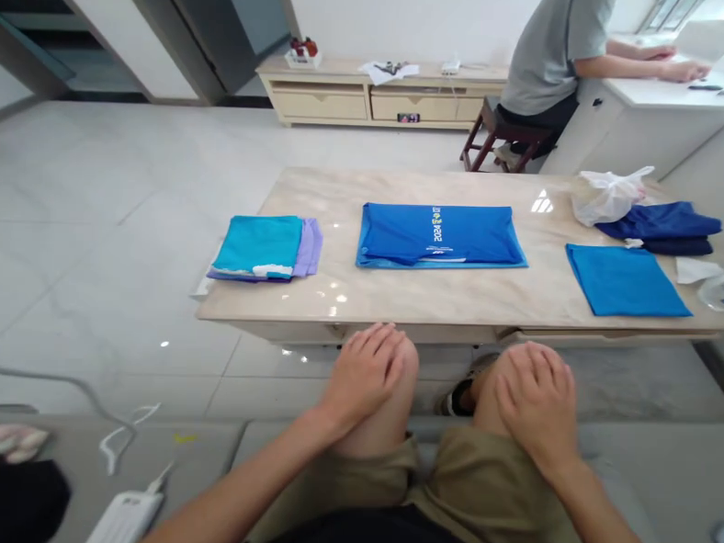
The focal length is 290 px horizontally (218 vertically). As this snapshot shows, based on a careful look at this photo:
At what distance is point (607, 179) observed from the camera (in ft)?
2.009

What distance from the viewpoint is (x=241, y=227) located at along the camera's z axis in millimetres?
751

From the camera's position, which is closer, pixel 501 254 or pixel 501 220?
pixel 501 254

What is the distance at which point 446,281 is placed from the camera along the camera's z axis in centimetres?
66.6

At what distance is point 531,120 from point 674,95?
503 millimetres

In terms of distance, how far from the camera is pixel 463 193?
0.850 m

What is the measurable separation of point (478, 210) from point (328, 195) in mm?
465

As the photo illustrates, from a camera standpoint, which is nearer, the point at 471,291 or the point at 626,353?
the point at 471,291

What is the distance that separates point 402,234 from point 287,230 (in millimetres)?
297

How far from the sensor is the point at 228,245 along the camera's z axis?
2.358ft

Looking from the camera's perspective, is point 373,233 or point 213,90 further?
point 213,90

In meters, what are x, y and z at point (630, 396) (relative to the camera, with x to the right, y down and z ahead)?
(0.833, 0.519, 0.806)

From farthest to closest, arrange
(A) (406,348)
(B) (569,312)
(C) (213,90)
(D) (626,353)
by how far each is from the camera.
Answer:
(C) (213,90) → (D) (626,353) → (B) (569,312) → (A) (406,348)

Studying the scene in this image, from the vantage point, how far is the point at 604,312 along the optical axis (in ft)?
1.854

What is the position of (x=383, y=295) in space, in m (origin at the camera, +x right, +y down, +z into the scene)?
(0.054, 0.070, 0.675)

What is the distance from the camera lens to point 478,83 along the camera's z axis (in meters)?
1.562

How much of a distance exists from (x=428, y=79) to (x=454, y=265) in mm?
1751

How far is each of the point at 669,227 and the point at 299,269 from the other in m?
0.990

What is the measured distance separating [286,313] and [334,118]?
1947 mm

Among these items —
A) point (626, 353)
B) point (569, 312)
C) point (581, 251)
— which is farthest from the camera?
point (626, 353)

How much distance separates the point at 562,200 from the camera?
0.796 metres

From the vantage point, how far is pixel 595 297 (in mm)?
591

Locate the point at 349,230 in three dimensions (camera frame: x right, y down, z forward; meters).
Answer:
(-0.032, -0.153, 0.799)
